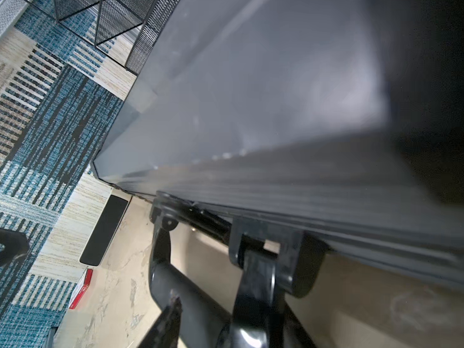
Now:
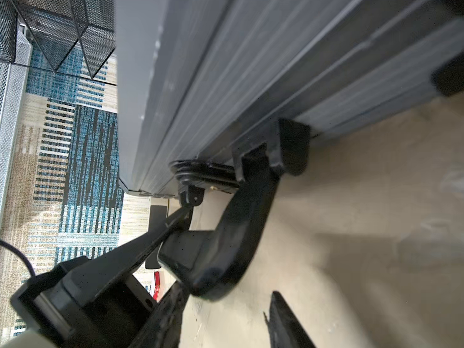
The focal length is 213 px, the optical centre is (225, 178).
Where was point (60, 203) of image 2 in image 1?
[3, 157]
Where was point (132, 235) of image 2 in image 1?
[76, 221]
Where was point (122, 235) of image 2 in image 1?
[63, 216]
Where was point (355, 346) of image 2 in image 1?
out of view
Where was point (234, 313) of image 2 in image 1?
hidden
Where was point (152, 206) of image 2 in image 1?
[112, 197]
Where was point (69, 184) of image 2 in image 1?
[24, 140]
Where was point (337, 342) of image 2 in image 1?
out of view
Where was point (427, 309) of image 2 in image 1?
out of view
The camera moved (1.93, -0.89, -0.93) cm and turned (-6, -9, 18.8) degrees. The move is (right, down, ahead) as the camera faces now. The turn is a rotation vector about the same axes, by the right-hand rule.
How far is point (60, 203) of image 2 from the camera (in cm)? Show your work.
In image 1: (3, 157)
Lens distortion: small
With the camera's turn undone = (3, 157) rotated by (6, 9, -18.8) degrees = (64, 197)
Disparity in y = 197 - 203 = -6 px, too small to triangulate
Estimated depth: about 55.9 cm
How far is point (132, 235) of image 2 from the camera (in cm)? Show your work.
In image 1: (76, 221)
Lens distortion: small
With the camera's turn undone = (76, 221) rotated by (6, 9, -18.8) degrees = (139, 232)
Disparity in x = 139 - 132 = 7 px, too small to triangulate
Estimated depth: about 63.6 cm
